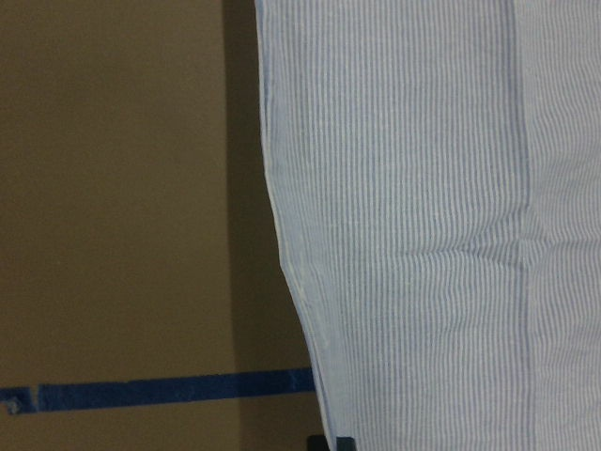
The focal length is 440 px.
### Say the depth of the shirt at (423, 235). Give it in centimeters. Number only.
19.3

### depth of pixel (21, 43)
Give it in centimeters. Number only.
16.4

### Camera-to-pixel (131, 275) range? Give it in centimeters. Number only.
17.0

### Camera-to-pixel (108, 55) range? Give it in centimeters. Number only.
17.0

### What's the straight distance from pixel (4, 423) over to the shirt at (423, 235)? Give it in centimeters. Number only.
18.1

### How far into the scene is pixel (4, 423), counting from the camera? Give it in centimeters. Number only.
16.0

### So how far is pixel (86, 181) from pixel (131, 275)? Give it in centimeters. Number only.
4.0

### how far away is pixel (21, 43) from pixel (217, 136)
Give it in centimeters. Number only.
8.0

